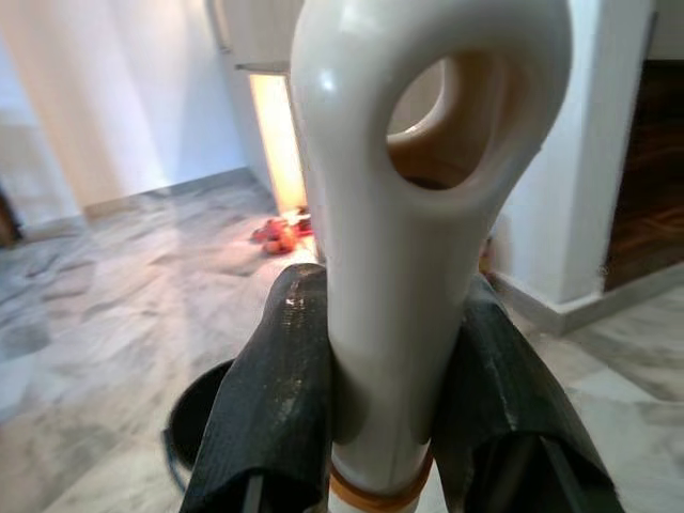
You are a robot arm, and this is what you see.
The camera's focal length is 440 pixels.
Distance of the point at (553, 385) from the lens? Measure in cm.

6.8 cm.

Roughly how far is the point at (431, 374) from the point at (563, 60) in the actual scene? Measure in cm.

4.9 cm.

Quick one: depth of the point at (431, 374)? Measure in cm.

6.6 cm.

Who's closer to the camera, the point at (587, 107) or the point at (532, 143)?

The point at (532, 143).

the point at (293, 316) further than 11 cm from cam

No.

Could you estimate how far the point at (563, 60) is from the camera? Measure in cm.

6.1 cm.

